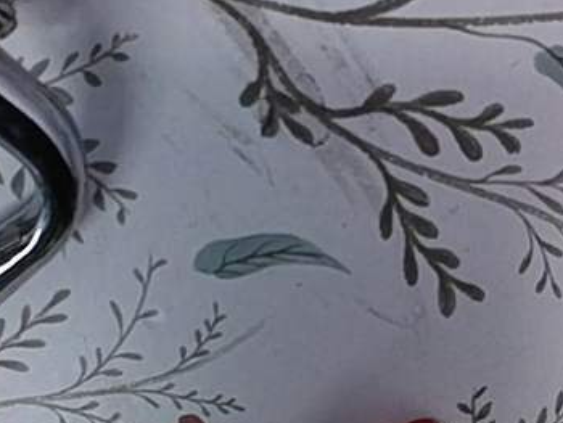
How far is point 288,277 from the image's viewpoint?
90 millimetres

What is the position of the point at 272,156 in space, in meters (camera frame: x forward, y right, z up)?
(0.088, -0.001, 0.009)

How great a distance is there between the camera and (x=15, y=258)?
0.081m

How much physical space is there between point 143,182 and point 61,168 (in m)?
0.016

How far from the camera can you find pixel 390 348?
9.2cm

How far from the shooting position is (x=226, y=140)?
8.8 centimetres

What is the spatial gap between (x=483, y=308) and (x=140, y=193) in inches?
2.43

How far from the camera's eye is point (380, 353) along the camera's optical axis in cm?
9.2

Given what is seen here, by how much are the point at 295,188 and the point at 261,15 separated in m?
0.029

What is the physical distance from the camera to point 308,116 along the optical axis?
87mm

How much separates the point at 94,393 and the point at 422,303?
0.203ft

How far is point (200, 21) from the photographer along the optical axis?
0.085 meters

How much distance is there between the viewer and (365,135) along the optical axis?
0.087 meters

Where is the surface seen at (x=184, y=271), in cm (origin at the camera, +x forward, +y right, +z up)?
(9.1, -1.6, -1.0)

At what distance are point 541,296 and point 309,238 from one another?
0.043 metres

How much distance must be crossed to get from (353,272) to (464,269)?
0.019 metres

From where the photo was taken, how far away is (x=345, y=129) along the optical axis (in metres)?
0.087

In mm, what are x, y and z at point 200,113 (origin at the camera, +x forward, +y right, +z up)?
(87, -13, 16)
